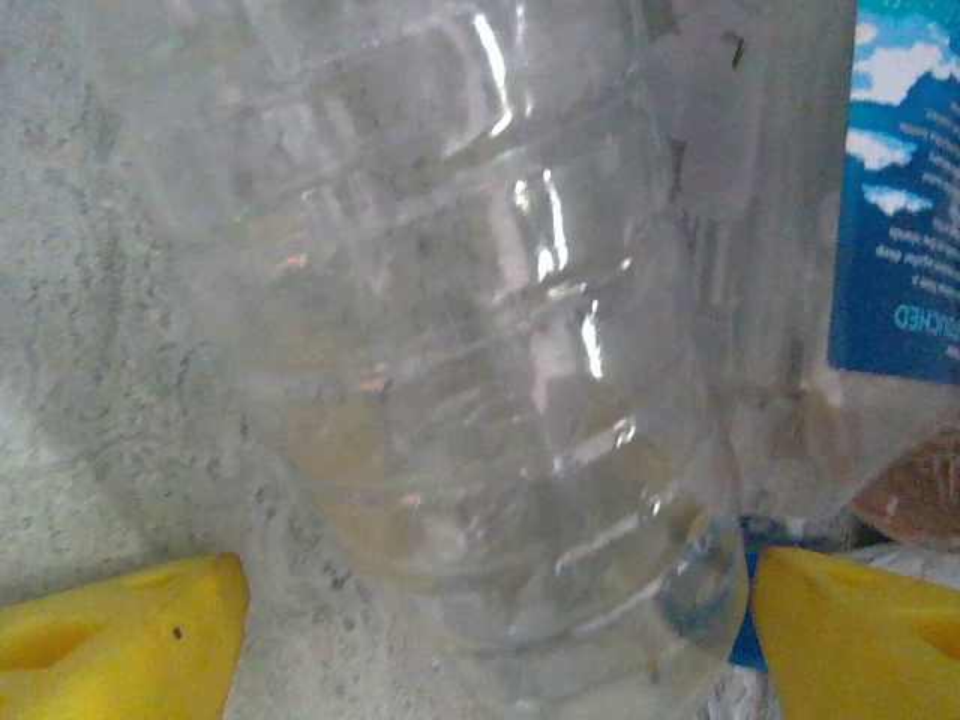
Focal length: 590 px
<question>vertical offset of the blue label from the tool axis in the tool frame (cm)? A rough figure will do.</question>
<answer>up: 4</answer>
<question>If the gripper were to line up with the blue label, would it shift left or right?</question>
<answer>right</answer>
